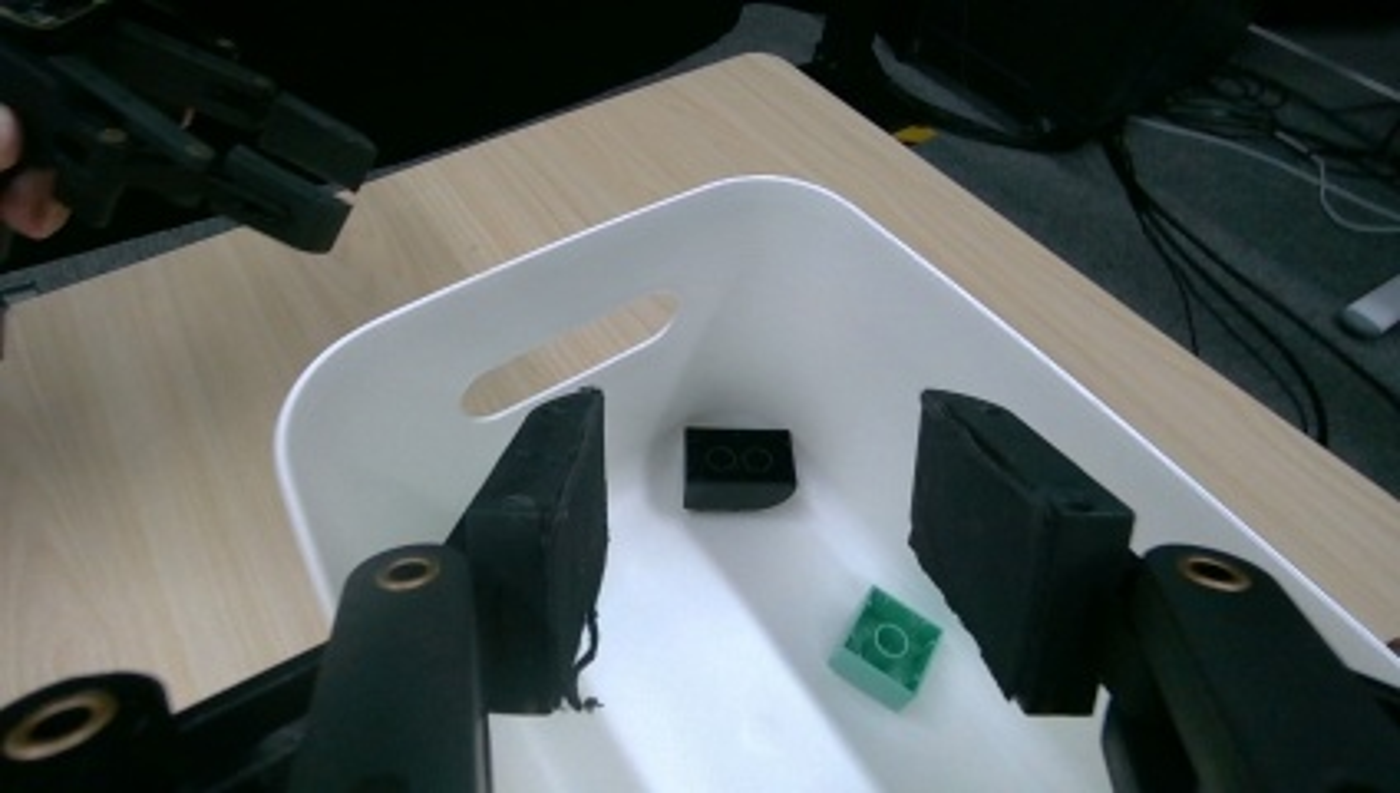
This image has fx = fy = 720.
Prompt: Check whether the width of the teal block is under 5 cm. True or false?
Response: True

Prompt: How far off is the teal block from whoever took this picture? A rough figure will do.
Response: Approximately 27 cm

